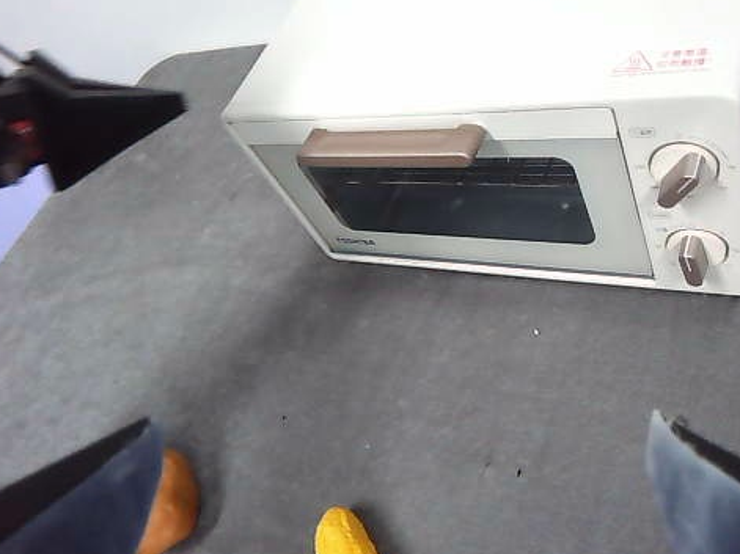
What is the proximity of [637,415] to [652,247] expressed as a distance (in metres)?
0.116

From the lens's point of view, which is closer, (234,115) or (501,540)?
(501,540)

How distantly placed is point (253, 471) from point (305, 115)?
29.4cm

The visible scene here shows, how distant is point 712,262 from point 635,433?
12.5 cm

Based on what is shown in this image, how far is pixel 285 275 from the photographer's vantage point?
724 mm

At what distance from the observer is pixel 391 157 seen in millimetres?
449

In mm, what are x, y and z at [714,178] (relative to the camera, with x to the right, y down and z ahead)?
(193, -56, 389)

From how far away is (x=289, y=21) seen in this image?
0.585 metres

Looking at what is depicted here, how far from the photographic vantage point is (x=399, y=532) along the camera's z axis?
0.501m

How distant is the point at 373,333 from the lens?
0.626 metres

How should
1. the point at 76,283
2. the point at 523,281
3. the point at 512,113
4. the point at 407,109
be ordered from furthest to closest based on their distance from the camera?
1. the point at 76,283
2. the point at 523,281
3. the point at 407,109
4. the point at 512,113

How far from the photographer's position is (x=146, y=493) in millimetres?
120

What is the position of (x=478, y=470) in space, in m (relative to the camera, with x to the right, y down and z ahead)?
(0.078, 0.140, 0.503)

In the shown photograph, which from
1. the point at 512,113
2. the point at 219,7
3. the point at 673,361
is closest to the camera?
the point at 512,113

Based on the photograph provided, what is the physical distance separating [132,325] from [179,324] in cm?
6.6

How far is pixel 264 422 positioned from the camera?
61.8cm

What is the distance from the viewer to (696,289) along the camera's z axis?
47.7 cm

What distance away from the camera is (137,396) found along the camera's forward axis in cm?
70.8

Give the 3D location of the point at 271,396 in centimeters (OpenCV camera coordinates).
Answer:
(-8.8, 10.6, 63.3)

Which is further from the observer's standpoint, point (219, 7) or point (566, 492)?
point (219, 7)

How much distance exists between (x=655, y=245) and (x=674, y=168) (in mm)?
80

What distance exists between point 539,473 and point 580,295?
0.151 meters

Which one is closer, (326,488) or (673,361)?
(673,361)
